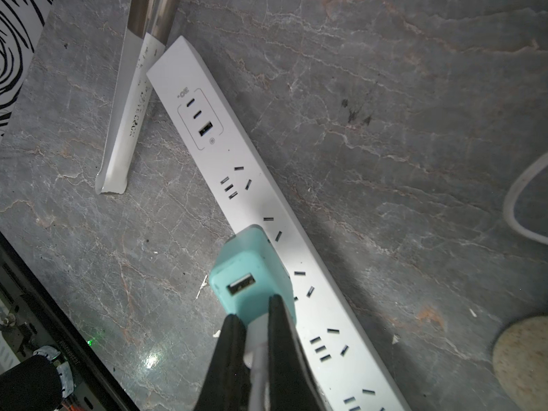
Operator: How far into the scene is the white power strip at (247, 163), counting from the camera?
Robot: 16.9 cm
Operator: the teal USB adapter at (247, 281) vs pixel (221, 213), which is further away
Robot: pixel (221, 213)
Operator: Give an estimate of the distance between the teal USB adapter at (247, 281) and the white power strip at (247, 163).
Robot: 9.4 cm
